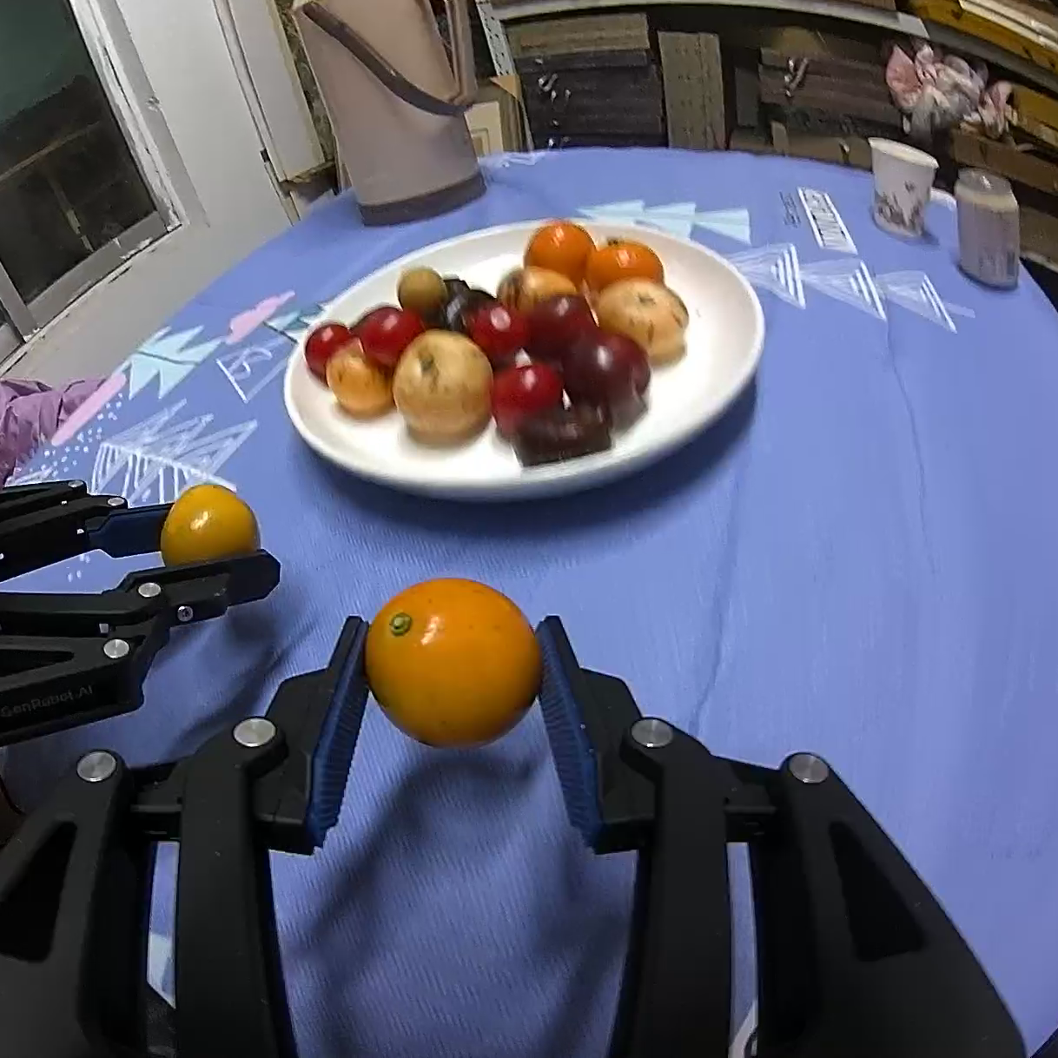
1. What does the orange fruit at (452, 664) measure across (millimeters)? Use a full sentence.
For the orange fruit at (452, 664), the width is 36 mm.
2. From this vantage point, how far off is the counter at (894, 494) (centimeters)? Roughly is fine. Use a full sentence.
From where the picture was taken, the counter at (894, 494) is about 17 cm away.
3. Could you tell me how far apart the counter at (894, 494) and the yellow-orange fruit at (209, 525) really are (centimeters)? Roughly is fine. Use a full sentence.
Taking depth into account, the counter at (894, 494) and the yellow-orange fruit at (209, 525) are 27 cm apart.
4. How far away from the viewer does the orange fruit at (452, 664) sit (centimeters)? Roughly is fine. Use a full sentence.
The orange fruit at (452, 664) has a depth from the camera of 10 cm.
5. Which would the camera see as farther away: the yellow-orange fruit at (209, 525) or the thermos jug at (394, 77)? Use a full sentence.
Comparing how far the yellow-orange fruit at (209, 525) and the thermos jug at (394, 77) are from the camera, the farther is the thermos jug.
